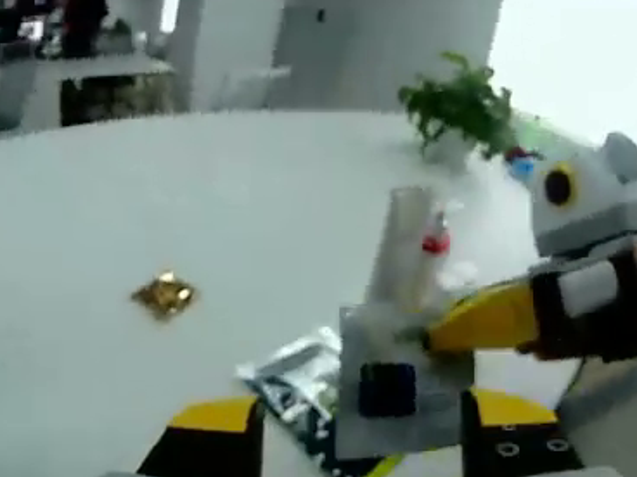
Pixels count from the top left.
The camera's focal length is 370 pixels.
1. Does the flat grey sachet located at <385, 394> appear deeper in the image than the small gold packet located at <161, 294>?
No
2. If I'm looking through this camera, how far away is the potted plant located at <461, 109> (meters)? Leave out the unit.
0.934
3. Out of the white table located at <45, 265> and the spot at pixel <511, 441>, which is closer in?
spot at pixel <511, 441>
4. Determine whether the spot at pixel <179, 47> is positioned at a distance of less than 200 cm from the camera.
No
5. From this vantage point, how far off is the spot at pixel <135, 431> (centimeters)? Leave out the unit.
25.0
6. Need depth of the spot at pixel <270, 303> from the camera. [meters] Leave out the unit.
0.424
